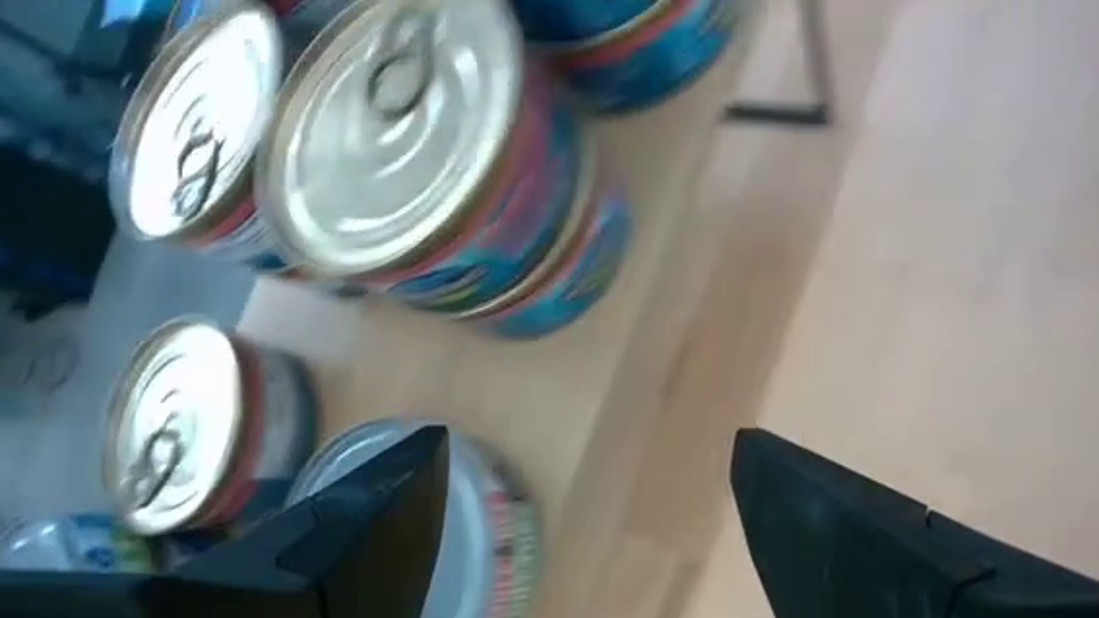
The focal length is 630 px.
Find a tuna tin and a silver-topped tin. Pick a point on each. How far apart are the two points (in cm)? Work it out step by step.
Tuna tin: at (210, 434), depth ≈ 23.4 cm
Silver-topped tin: at (198, 115), depth ≈ 20.9 cm
Gap across the image ≈ 11.1 cm
Depth gap = 23.4 − 20.9 = 2.5 cm
Total distance = √(gap across the image² + depth gap²) = √(11.1² + 2.5²) = 11.4 cm
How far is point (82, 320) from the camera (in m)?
2.26
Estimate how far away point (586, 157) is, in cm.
17.6
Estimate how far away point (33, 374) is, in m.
2.33
